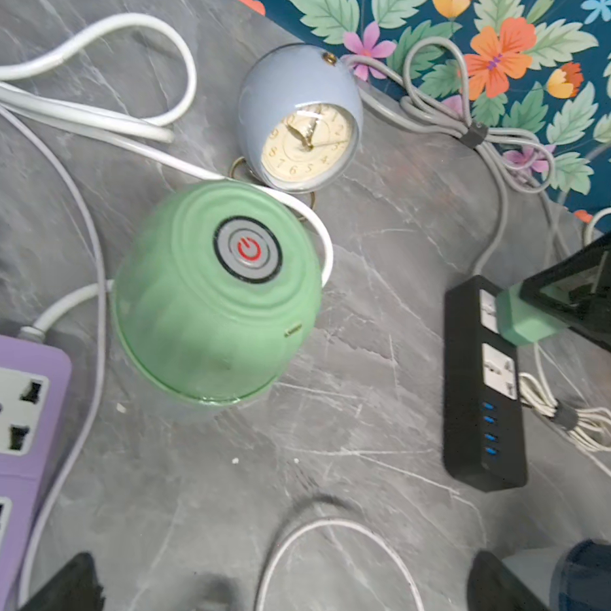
width across the black power strip near 484,392: 5.9cm.
the black power strip near 484,392 major axis length: 15.8cm.
depth to the black power strip near 484,392: 31.7cm.
